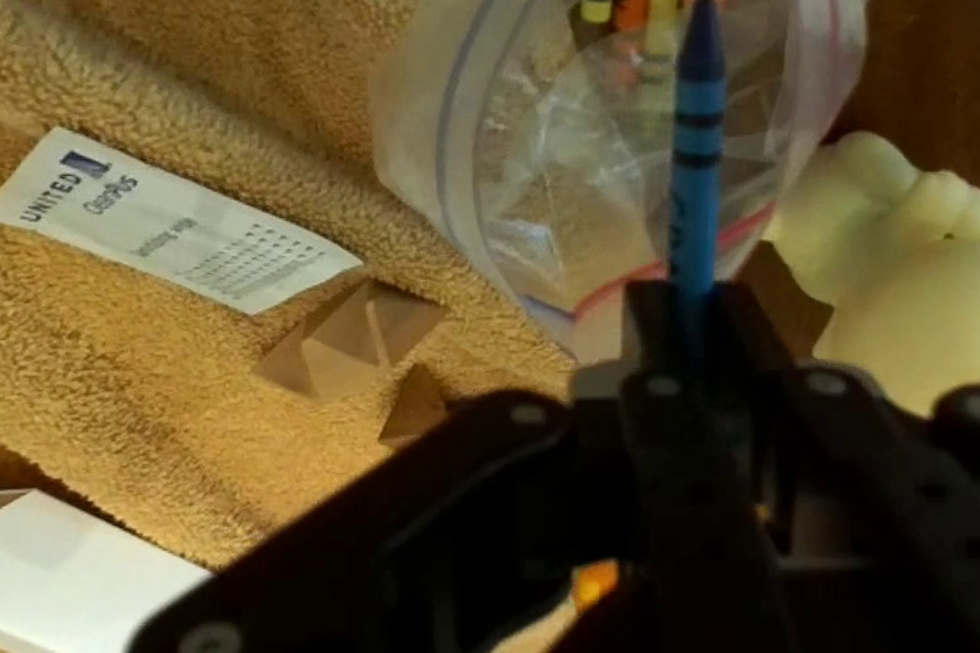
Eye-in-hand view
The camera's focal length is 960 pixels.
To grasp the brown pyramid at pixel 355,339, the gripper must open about 27mm.
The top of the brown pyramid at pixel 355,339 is 39mm above the table.
